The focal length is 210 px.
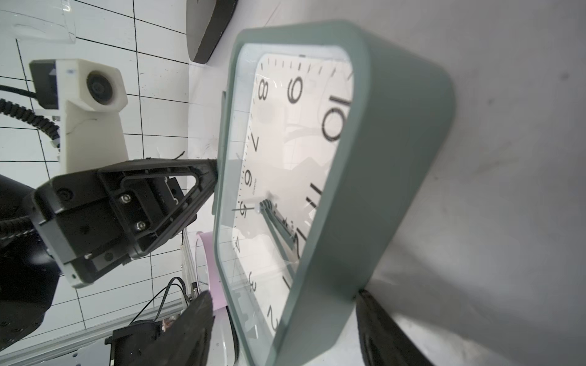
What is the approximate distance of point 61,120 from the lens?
0.13 metres

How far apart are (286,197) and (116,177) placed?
5.09 inches

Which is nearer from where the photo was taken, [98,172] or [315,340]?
[315,340]

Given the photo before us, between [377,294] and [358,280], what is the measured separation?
0.01 m

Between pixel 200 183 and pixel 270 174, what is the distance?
0.07 m

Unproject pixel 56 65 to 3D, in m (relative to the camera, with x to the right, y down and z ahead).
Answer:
(-0.160, -0.074, 0.133)

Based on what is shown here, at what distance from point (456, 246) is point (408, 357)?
0.04 m

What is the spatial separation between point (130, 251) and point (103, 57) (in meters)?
0.45

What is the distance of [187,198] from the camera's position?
5.90 inches

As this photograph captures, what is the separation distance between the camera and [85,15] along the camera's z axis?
0.36 meters

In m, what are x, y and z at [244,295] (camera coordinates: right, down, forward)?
(-0.030, 0.064, 0.126)

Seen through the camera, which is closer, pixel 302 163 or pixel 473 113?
pixel 473 113

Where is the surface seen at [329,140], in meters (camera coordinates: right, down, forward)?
(0.013, -0.014, 0.074)

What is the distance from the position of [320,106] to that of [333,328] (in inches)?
3.75

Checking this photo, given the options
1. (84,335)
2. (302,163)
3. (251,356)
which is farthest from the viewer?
(84,335)

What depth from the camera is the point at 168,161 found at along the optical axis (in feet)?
0.47

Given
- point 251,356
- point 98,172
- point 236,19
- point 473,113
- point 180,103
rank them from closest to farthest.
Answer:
point 473,113 < point 251,356 < point 98,172 < point 236,19 < point 180,103

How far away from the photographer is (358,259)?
80 mm

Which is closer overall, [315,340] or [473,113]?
[473,113]

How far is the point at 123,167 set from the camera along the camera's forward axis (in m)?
0.14

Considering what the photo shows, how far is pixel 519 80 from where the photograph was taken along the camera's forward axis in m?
0.06

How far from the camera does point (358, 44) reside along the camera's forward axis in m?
0.05

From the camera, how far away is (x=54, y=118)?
0.15 meters
